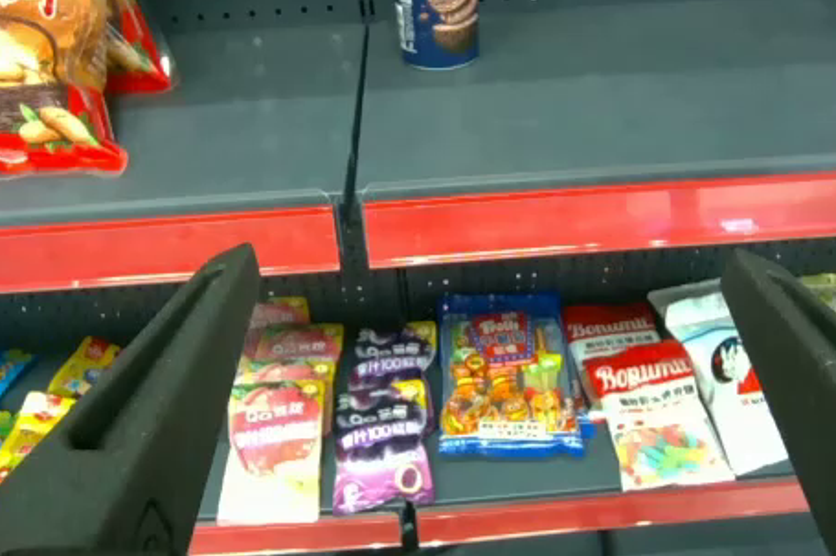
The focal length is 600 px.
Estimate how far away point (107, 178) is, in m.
0.393
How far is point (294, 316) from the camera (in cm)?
84.9
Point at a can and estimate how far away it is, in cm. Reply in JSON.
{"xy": [452, 8], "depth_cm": 45.5}
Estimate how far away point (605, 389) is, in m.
0.710
